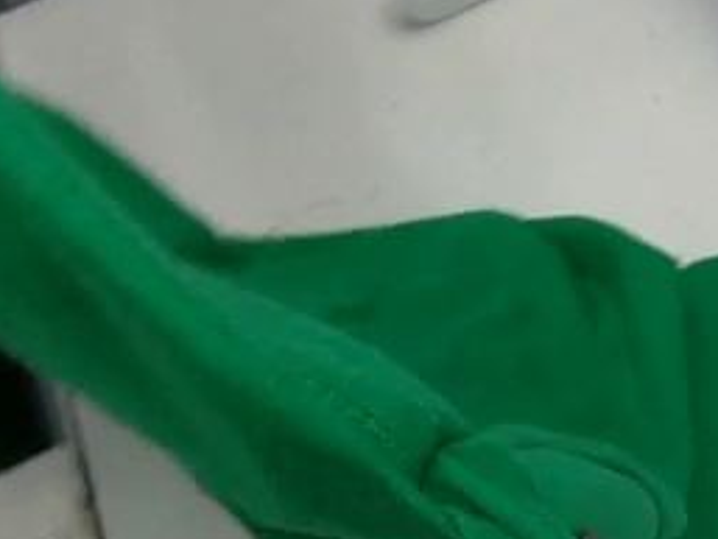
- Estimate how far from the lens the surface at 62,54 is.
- Roughly 716 millimeters.
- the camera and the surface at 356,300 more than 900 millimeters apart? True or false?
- False.
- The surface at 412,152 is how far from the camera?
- Roughly 586 millimeters.
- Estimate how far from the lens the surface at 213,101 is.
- Roughly 652 millimeters.
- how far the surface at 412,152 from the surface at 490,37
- Roughly 87 millimeters.
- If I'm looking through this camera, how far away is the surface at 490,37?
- Roughly 621 millimeters.
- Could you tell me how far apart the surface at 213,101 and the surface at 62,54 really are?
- Roughly 118 millimeters.
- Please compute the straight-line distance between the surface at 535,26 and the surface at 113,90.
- Roughly 246 millimeters.
